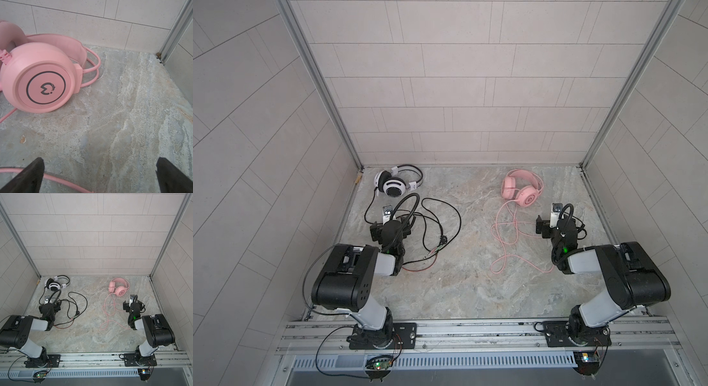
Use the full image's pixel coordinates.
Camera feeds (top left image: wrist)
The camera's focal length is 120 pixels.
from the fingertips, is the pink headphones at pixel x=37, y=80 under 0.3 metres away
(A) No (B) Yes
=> B
